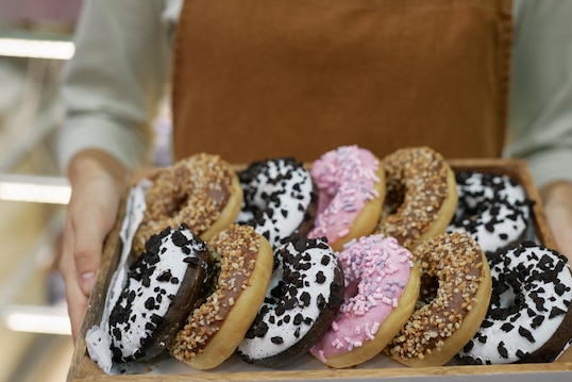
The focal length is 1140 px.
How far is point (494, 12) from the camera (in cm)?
84.8
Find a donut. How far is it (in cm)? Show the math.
Location: (226, 298)
Edge pixels: (196, 367), (256, 232)
Size in the image = √((256 − 196)² + (367 − 232)²) = 148 px
True size ≈ 8.6 cm
Distance from the camera = focal length × true size / size in the image = 1140 × 8.6 / 148 = 66.2 cm
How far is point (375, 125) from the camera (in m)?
0.844
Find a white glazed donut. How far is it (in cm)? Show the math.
Location: (158, 295)
Edge pixels: (121, 361), (191, 233)
Size in the image = √((191 − 121)² + (361 − 233)²) = 146 px
True size ≈ 8.4 cm
Distance from the camera = focal length × true size / size in the image = 1140 × 8.4 / 146 = 65.6 cm
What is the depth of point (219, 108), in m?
0.848
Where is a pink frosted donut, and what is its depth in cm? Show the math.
Location: (370, 300)
Edge pixels: (341, 367), (396, 239)
Size in the image = √((396 − 341)² + (367 − 239)²) = 139 px
True size ≈ 8.1 cm
Distance from the camera = focal length × true size / size in the image = 1140 × 8.1 / 139 = 66.4 cm
